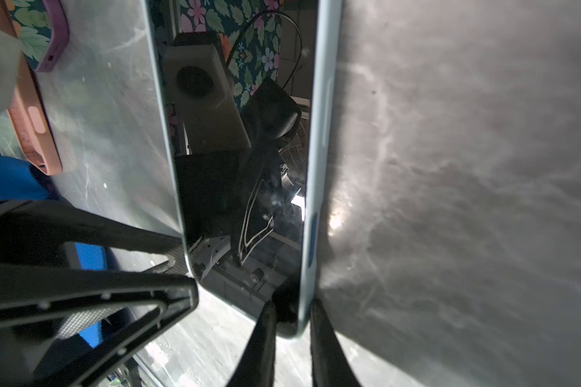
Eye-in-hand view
vertical gripper-frame offset to the pink case at (x=34, y=134)?
(A) up by 4.0 centimeters
(B) down by 4.0 centimeters
A
How far in the gripper's pointing direction does the pink case at (x=34, y=134) lie beyond the fingertips?
(A) 13.5 centimeters
(B) 27.1 centimeters
(C) 54.6 centimeters
(D) 109.9 centimeters
A
Should you shift left or right to be lined up with the pink case at (x=34, y=134)?
(A) left
(B) right
A
